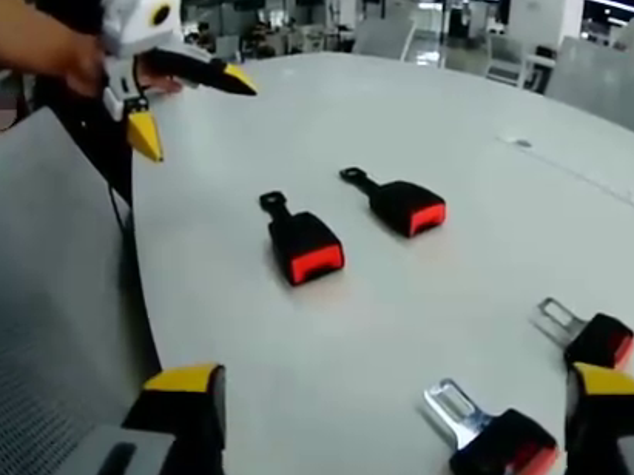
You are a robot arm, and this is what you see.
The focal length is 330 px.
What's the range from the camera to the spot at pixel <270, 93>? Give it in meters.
0.856 meters
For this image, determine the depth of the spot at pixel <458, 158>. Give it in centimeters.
43.9 centimeters
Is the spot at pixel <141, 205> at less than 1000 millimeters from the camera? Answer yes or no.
Yes
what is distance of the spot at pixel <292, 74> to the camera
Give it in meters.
1.091 meters
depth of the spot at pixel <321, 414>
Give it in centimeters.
17.9 centimeters
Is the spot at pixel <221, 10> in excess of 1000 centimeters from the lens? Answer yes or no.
No
